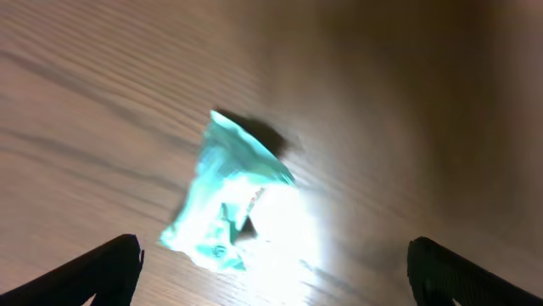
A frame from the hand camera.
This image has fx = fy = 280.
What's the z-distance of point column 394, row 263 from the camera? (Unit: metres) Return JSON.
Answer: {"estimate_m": 0.238}
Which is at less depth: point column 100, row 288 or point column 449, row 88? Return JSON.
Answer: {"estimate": "point column 100, row 288"}
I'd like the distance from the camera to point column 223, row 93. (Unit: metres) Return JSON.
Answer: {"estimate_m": 0.225}
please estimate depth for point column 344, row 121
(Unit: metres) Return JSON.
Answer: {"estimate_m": 0.219}
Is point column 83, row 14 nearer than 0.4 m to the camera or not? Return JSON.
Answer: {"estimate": true}
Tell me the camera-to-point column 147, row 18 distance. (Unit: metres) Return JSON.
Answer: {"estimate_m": 0.220}
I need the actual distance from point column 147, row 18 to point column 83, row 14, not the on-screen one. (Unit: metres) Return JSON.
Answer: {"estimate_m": 0.056}
